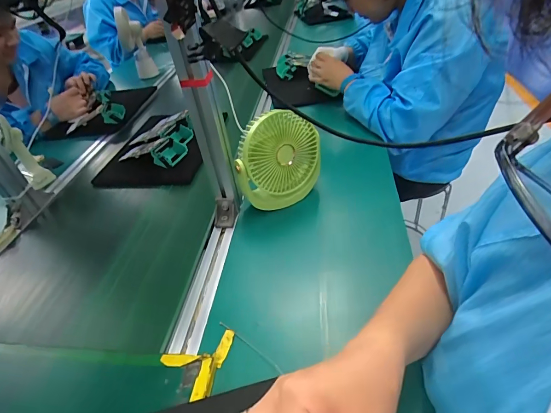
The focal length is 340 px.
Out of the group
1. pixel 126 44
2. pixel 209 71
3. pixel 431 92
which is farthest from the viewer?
pixel 126 44

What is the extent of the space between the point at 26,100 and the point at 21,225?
67.5 centimetres

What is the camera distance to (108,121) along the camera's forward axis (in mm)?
1023

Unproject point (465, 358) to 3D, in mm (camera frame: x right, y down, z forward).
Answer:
(156, 125, 278)

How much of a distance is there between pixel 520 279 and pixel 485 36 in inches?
28.18

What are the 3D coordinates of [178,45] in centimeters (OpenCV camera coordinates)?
(-12.8, -21.3, 44.6)

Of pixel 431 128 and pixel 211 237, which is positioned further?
pixel 431 128

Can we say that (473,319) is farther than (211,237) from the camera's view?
No

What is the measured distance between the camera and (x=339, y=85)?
959mm

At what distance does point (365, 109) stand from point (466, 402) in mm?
682

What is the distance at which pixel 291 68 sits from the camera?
44.33 inches

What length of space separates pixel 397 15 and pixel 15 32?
1128mm

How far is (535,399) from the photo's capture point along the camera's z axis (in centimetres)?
22.3

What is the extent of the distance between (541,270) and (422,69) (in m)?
0.618

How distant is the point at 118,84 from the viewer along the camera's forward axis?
194.1 cm

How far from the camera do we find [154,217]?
76.5 centimetres

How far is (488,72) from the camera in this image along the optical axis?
31.87 inches

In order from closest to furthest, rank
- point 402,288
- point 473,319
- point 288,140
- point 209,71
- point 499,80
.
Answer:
1. point 473,319
2. point 402,288
3. point 209,71
4. point 288,140
5. point 499,80

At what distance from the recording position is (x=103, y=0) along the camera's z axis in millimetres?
1698

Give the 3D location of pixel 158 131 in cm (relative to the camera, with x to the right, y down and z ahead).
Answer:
(-30.1, -19.4, 86.9)

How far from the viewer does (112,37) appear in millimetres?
1758

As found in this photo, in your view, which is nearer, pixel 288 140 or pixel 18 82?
pixel 288 140

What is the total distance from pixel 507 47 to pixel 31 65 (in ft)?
4.637
